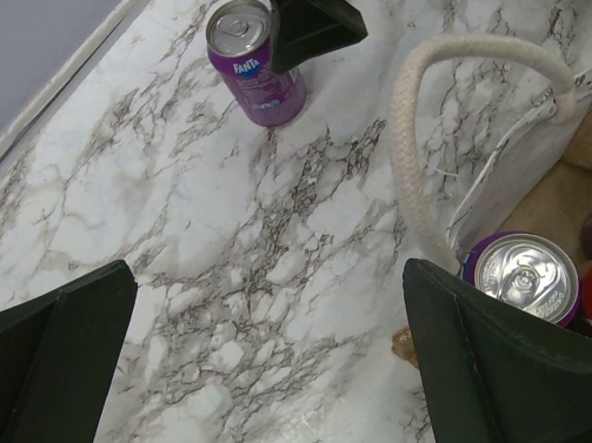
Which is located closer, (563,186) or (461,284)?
(461,284)

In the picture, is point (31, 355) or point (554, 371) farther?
point (31, 355)

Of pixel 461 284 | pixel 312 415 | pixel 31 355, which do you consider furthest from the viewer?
pixel 312 415

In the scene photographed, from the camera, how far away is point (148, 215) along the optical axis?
0.459 metres

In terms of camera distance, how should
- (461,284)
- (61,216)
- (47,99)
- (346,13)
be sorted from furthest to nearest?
(47,99) > (61,216) > (346,13) > (461,284)

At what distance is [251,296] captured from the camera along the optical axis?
413mm

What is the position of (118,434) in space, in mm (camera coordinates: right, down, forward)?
(-157, 188, 406)

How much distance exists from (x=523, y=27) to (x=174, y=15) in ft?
1.212

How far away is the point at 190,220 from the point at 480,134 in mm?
279

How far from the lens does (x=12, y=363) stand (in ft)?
0.273

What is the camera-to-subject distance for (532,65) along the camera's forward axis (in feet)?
0.705

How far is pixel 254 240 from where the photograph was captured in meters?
0.426

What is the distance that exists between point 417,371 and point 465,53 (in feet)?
0.849

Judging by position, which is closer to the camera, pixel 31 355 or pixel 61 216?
pixel 31 355

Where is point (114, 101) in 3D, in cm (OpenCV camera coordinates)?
(-20.3, -13.4, 50.9)

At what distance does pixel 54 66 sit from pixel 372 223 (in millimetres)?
423

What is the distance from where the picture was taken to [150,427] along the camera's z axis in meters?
0.401

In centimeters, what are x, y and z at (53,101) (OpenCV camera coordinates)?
(-28.5, -14.1, 53.3)

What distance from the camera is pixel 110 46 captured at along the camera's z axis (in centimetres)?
53.6

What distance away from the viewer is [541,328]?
0.090m

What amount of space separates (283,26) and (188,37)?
0.254 m

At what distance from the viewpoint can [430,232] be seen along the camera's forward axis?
0.604 ft

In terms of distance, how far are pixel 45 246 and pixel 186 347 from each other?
19.7 cm
